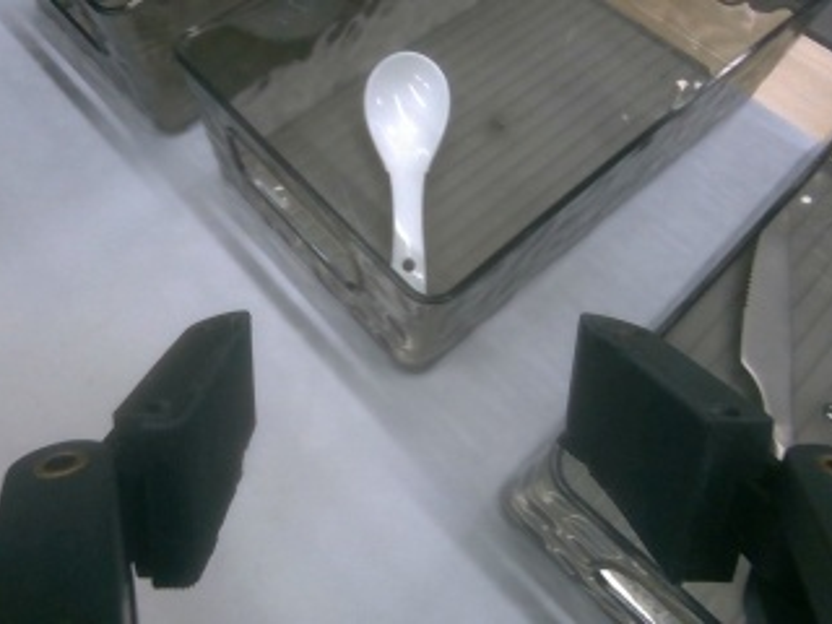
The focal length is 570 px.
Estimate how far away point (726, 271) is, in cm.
26.2
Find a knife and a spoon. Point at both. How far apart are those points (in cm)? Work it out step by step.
Knife: at (765, 323), depth ≈ 25.2 cm
Spoon: at (404, 87), depth ≈ 28.1 cm
Offset in the image plane ≈ 19.8 cm
Depth offset = 28.1 − 25.2 = 2.9 cm
Distance = √(offset in the image plane² + depth offset²) = √(19.8² + 2.9²) = 20.0 cm
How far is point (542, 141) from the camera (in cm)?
29.4
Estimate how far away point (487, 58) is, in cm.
31.8
